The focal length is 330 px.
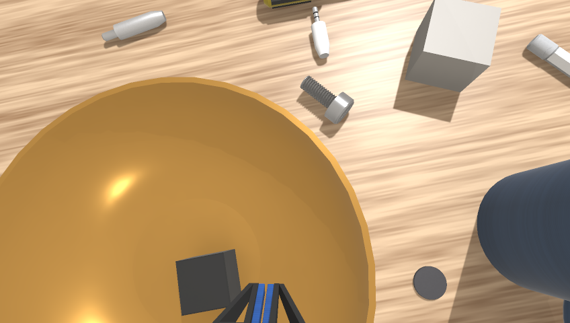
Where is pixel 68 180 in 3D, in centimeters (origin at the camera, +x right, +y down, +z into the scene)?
(-12.5, 1.1, 19.0)

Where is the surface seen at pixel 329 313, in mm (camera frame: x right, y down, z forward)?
(23, 78, 169)

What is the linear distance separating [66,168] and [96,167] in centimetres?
1.5

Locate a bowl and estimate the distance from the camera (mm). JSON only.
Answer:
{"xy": [176, 201], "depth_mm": 209}

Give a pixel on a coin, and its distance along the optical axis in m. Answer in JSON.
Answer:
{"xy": [429, 282], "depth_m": 0.191}

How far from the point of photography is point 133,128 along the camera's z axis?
193mm

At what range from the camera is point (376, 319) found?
0.191 meters

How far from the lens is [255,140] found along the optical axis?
7.51 inches

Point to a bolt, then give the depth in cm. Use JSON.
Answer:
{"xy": [328, 99], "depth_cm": 20.5}

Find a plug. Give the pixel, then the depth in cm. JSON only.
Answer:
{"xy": [320, 36], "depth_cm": 21.8}

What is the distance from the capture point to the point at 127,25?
22.9 centimetres

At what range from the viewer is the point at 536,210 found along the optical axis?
14.6cm

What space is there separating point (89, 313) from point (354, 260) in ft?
0.513

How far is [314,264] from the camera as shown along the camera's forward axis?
0.601 ft

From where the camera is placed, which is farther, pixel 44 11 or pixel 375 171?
pixel 44 11

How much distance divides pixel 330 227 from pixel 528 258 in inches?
3.66

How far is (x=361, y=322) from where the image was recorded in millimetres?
146

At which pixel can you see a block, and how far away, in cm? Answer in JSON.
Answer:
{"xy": [208, 281], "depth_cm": 17.0}

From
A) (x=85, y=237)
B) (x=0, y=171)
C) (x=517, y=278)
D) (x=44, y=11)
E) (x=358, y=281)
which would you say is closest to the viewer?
(x=358, y=281)

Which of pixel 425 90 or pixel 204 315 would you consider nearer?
pixel 204 315

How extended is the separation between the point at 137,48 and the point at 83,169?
0.098m

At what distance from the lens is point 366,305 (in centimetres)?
14.4
